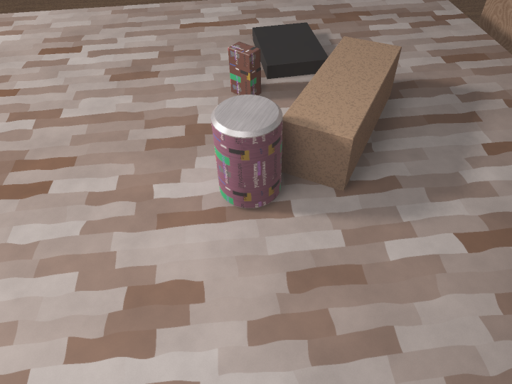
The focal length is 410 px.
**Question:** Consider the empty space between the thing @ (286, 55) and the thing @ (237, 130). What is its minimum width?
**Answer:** roughly 0.219 m

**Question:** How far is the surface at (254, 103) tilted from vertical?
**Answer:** roughly 90 deg

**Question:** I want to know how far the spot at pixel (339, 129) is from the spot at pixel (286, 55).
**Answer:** roughly 0.288 m

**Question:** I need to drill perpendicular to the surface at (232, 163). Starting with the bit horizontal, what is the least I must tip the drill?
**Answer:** roughly 0 deg

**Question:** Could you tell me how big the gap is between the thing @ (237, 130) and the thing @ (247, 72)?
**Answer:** roughly 0.155 m

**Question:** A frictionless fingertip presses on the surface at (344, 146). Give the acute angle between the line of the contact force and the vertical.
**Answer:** roughly 90 deg

